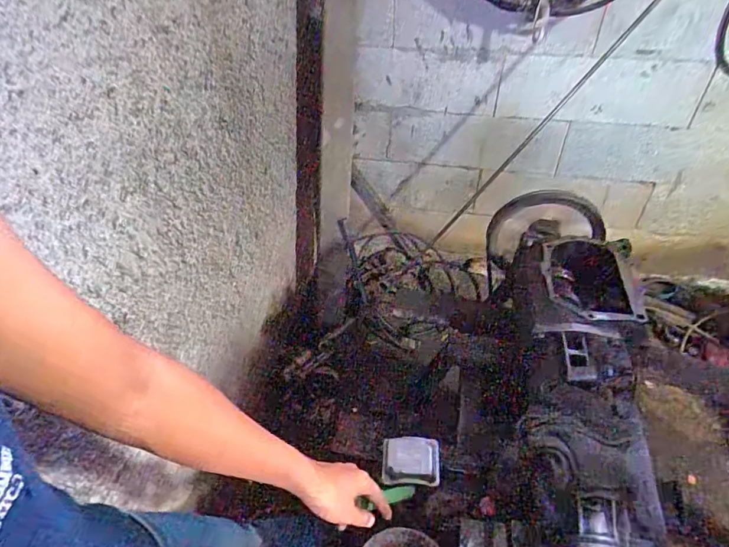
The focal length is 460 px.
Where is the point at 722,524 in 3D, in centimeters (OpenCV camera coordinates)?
(96.0, 67.3, 122.4)

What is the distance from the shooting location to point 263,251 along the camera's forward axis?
1.38 meters

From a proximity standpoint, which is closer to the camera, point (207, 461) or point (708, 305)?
point (207, 461)

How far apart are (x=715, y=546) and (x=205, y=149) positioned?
5.247ft

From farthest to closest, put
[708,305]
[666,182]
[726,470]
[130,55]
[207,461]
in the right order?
[708,305], [666,182], [726,470], [130,55], [207,461]

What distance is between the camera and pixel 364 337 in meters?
1.67

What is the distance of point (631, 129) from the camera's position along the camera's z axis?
4.583ft

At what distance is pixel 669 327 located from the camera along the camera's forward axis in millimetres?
1617

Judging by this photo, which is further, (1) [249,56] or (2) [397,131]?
(2) [397,131]

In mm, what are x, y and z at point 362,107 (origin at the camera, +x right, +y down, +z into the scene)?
(-7, -592, 1623)

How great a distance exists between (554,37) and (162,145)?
39.70 inches

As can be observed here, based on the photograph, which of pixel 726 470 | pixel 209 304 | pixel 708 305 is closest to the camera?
pixel 209 304

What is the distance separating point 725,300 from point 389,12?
1624 mm

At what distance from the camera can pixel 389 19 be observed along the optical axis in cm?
155.9

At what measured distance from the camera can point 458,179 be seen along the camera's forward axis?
65.71 inches

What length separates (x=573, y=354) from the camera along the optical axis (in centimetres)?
65.2

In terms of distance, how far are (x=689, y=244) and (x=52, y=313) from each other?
1.97 m

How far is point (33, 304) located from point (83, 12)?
0.59 m

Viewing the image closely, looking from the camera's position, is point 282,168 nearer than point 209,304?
No

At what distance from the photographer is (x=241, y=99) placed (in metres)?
1.15

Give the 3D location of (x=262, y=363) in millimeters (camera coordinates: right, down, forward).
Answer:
(-324, 286, 1450)

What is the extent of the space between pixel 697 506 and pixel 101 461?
1.49m

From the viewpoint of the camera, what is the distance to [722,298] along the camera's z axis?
67.72 inches
